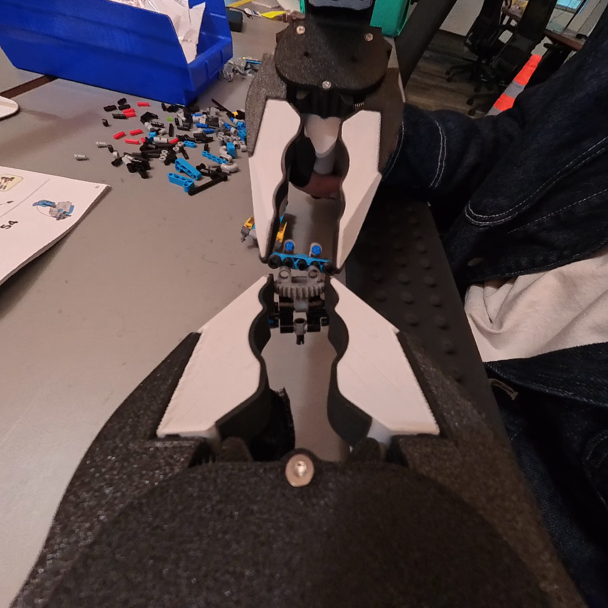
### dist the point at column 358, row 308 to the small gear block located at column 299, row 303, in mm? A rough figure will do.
41

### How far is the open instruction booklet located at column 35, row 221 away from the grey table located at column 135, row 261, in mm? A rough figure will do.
98

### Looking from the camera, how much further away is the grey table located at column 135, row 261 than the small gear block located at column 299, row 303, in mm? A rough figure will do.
91

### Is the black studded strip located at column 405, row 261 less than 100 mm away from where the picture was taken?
no

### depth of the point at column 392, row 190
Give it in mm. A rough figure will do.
308

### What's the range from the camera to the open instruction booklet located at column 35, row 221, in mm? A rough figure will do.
231

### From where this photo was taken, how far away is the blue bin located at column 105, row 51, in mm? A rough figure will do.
356

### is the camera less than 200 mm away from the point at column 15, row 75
no

